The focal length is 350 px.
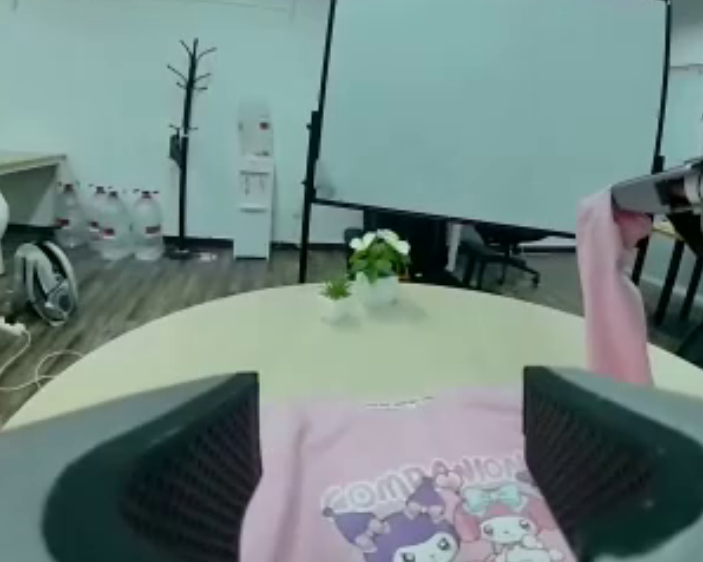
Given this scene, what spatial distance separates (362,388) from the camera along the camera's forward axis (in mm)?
472

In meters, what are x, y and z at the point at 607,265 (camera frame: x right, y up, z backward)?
(0.240, 0.005, -0.290)

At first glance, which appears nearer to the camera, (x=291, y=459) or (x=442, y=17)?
(x=291, y=459)

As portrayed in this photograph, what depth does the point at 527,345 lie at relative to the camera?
59.1 cm

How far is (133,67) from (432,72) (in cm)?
268.8

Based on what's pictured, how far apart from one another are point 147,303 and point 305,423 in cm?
203.7

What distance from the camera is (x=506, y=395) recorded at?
1.512 feet

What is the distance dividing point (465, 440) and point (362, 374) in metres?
0.170

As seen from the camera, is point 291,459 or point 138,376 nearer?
point 291,459

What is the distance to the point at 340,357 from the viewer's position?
0.538 metres

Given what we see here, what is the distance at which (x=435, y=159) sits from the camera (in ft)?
3.598

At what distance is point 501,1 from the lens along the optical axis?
845mm

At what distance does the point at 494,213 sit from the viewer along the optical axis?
1114mm

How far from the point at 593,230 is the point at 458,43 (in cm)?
95.9

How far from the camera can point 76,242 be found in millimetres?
2652

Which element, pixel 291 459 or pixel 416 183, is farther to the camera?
pixel 416 183

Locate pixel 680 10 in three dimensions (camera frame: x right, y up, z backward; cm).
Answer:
(346.0, 266.7, -209.6)

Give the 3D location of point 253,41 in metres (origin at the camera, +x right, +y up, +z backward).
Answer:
(-0.860, 1.917, -2.471)

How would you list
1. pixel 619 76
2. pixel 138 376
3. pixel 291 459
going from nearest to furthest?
pixel 291 459, pixel 138 376, pixel 619 76

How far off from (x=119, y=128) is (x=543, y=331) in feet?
10.606

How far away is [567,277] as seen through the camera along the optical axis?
10.454 feet

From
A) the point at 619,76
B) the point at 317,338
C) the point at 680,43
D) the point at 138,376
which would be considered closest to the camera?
the point at 138,376

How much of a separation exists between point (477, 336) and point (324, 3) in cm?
309.8
